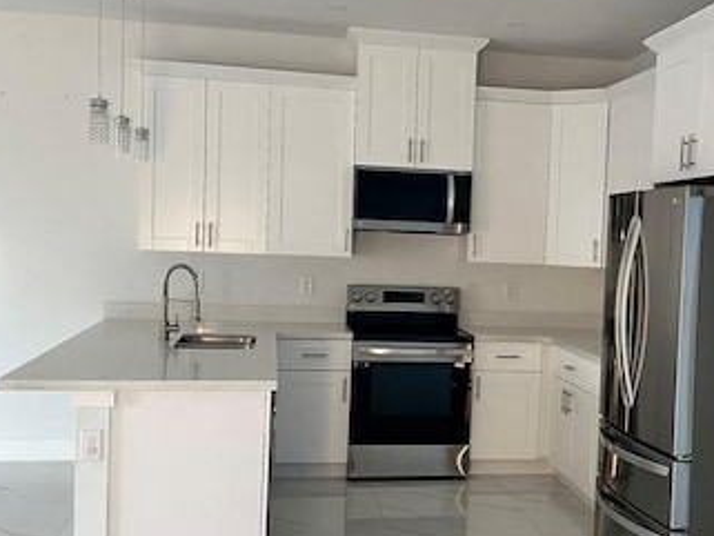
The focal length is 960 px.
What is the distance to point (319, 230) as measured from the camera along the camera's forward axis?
18.2 ft

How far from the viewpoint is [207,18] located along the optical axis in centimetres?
558

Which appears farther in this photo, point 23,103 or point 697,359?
point 23,103

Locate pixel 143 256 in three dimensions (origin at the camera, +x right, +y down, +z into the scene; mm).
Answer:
(-1238, -62, 5804)

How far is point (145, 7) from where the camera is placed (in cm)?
542

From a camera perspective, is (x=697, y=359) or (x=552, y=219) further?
(x=552, y=219)

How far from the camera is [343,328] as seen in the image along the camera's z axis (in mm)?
5698

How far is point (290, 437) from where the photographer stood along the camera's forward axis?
5.43 meters

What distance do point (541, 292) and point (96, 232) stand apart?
273 centimetres

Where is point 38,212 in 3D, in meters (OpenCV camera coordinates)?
(-1.81, -0.32, 5.78)

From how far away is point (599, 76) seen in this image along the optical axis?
6.08m

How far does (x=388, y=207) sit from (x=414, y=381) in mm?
1009

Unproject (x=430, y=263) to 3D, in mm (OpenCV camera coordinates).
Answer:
(463, -27, 5964)

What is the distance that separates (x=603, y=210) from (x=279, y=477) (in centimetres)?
241

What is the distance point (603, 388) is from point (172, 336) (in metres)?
2.22

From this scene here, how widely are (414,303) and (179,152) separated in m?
1.65

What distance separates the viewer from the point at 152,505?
12.2 feet

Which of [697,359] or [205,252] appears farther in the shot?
[205,252]

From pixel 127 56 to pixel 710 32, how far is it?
3.52 metres

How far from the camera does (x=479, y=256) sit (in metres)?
5.67

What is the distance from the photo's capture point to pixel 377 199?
5.54m
